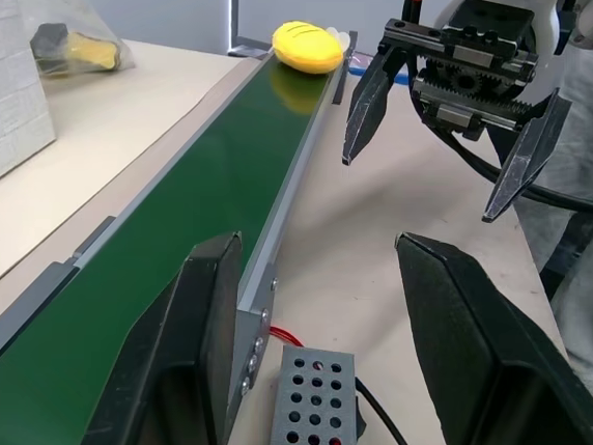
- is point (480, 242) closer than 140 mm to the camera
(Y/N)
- N
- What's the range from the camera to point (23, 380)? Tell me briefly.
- Along the camera's viewing axis, point (23, 380) is 151 mm out.
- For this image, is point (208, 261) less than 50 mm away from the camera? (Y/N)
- N
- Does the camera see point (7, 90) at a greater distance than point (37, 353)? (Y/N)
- Y
